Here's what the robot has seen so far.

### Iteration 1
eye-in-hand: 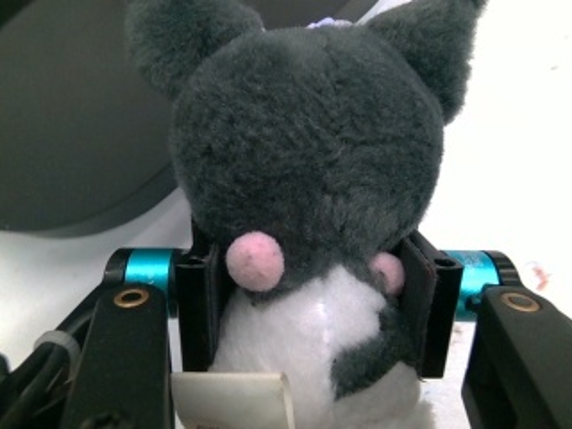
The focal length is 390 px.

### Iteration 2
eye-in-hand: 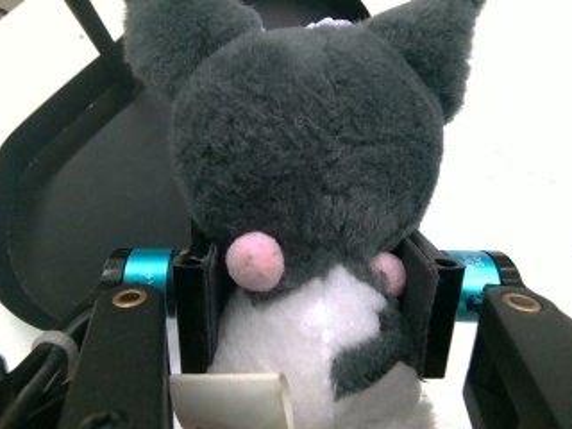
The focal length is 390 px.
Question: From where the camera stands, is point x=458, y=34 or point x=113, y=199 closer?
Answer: point x=458, y=34

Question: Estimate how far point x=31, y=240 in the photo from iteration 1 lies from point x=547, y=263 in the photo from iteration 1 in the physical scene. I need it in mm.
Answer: 249

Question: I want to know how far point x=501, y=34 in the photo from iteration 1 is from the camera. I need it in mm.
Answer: 213

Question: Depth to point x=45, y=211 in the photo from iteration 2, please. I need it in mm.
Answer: 247

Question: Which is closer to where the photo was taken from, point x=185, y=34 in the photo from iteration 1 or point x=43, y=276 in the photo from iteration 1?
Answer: point x=185, y=34 in the photo from iteration 1

